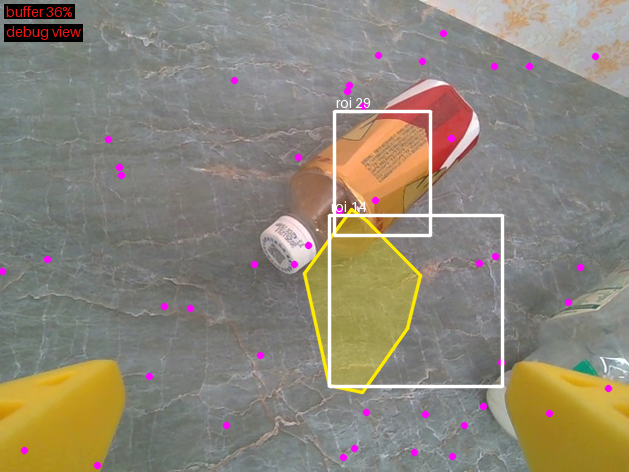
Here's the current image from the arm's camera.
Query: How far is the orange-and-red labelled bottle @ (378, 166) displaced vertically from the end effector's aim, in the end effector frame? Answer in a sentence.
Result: Aligning the fingers with the orange-and-red labelled bottle @ (378, 166), as seen in the wrist camera, takes a vertical move of 1.0 centimetres up.
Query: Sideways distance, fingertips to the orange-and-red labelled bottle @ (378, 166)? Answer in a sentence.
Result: Lining my fingers up with the orange-and-red labelled bottle @ (378, 166) takes a sideways move of 3.7 centimetres to the right.
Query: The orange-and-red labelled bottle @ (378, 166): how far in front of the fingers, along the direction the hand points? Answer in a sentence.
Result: Looking down the gripper's axis, the fingertips are behind the orange-and-red labelled bottle @ (378, 166) by 15.4 centimetres.
